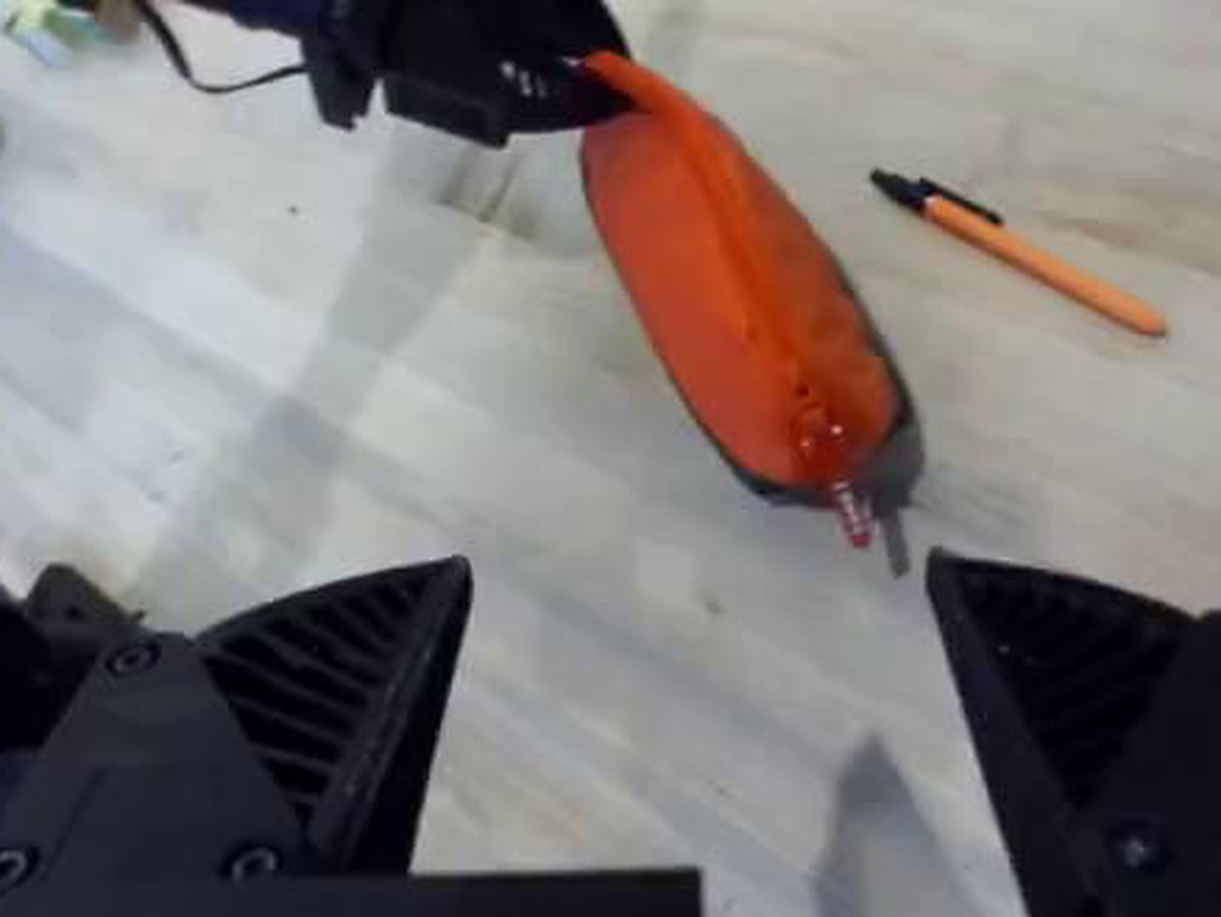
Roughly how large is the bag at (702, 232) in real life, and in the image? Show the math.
Actual span ≈ 22.4 cm
Edges: (598, 54), (868, 517)
Span in pixels = √((868 - 598)² + (517 - 54)²) = 536 px
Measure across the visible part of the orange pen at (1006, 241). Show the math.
Actual span ≈ 14.5 cm
Edges: (877, 170), (1163, 328)
Span in pixels = √((1163 - 877)² + (328 - 170)²) = 327 px
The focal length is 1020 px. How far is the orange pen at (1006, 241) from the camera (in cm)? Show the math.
Distance = focal length · actual span / span in pixels = 1020 · 14.5 / 327 = 45.2 cm
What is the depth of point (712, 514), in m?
0.453
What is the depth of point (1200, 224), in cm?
40.9
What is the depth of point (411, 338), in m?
0.555
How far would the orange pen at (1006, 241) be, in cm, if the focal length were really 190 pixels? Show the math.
Distance = focal length · actual span / span in pixels = 190 · 14.5 / 327 = 8.4 cm
